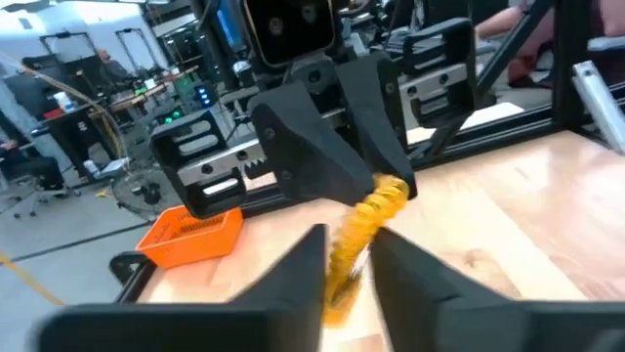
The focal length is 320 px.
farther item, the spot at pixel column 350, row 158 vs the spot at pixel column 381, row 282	The spot at pixel column 350, row 158
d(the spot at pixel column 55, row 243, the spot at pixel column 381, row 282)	12.4 feet
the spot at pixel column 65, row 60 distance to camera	12.6 feet
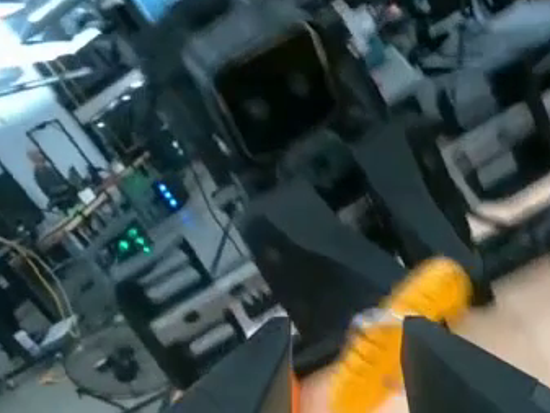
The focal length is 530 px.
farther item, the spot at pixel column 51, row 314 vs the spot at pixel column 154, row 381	The spot at pixel column 51, row 314
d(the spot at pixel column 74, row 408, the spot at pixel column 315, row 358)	10.1 feet
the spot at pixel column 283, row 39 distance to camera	0.7 feet
